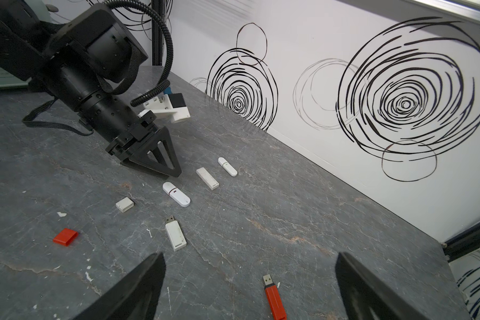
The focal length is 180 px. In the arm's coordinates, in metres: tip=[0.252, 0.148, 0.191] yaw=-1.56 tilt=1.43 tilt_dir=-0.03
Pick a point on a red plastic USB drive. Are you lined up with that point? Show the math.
Red plastic USB drive: pixel (274, 297)
Where the gripper would land if it went straight down: below the picture
Offset right in the picture ≈ 0.084 m
Offset up in the picture ≈ 0.051 m
Picture right, in the arm's axes = (cos(yaw), sin(yaw)) = (cos(-1.56), sin(-1.56)) = (0.011, -1.000)
Picture up, in the arm's axes = (-sin(yaw), cos(yaw)) = (1.000, 0.011)
Move = offset right × picture right + offset up × picture up = 0.084 × (0.011, -1.000) + 0.051 × (1.000, 0.011) = (0.052, -0.083) m
Target = tip + move = (0.252, 0.148) + (0.052, -0.083) = (0.304, 0.065) m
Length of the move = √(0.052² + (-0.083)²) = 0.098 m
Lined up (within 0.02 m)? 0.098 ≥ 0.02, so no
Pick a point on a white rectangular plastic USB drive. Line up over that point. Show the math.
White rectangular plastic USB drive: pixel (175, 234)
Where the gripper would land if it went straight down: below the picture
Offset right in the picture ≈ -0.070 m
Offset up in the picture ≈ 0.110 m
Picture right, in the arm's axes = (cos(yaw), sin(yaw)) = (cos(-1.56), sin(-1.56)) = (0.011, -1.000)
Picture up, in the arm's axes = (-sin(yaw), cos(yaw)) = (1.000, 0.011)
Move = offset right × picture right + offset up × picture up = -0.070 × (0.011, -1.000) + 0.110 × (1.000, 0.011) = (0.109, 0.071) m
Target = tip + move = (0.252, 0.148) + (0.109, 0.071) = (0.361, 0.219) m
Length of the move = √(0.109² + 0.071²) = 0.130 m
Lined up already (within 0.02 m)? 0.130 ≥ 0.02, so no
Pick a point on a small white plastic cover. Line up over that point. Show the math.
Small white plastic cover: pixel (124, 204)
Where the gripper would land if it went straight down: below the picture
Offset right in the picture ≈ -0.157 m
Offset up in the picture ≈ 0.139 m
Picture right, in the arm's axes = (cos(yaw), sin(yaw)) = (cos(-1.56), sin(-1.56)) = (0.011, -1.000)
Picture up, in the arm's axes = (-sin(yaw), cos(yaw)) = (1.000, 0.011)
Move = offset right × picture right + offset up × picture up = -0.157 × (0.011, -1.000) + 0.139 × (1.000, 0.011) = (0.137, 0.159) m
Target = tip + move = (0.252, 0.148) + (0.137, 0.159) = (0.389, 0.307) m
Length of the move = √(0.137² + 0.159²) = 0.210 m
Lined up already (within 0.02 m)? 0.210 ≥ 0.02, so no
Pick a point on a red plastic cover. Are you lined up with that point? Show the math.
Red plastic cover: pixel (66, 236)
Where the gripper would land if it went straight down: below the picture
Offset right in the picture ≈ -0.194 m
Offset up in the picture ≈ 0.080 m
Picture right, in the arm's axes = (cos(yaw), sin(yaw)) = (cos(-1.56), sin(-1.56)) = (0.011, -1.000)
Picture up, in the arm's axes = (-sin(yaw), cos(yaw)) = (1.000, 0.011)
Move = offset right × picture right + offset up × picture up = -0.194 × (0.011, -1.000) + 0.080 × (1.000, 0.011) = (0.078, 0.195) m
Target = tip + move = (0.252, 0.148) + (0.078, 0.195) = (0.330, 0.343) m
Length of the move = √(0.078² + 0.195²) = 0.210 m
Lined up (within 0.02 m)? 0.210 ≥ 0.02, so no
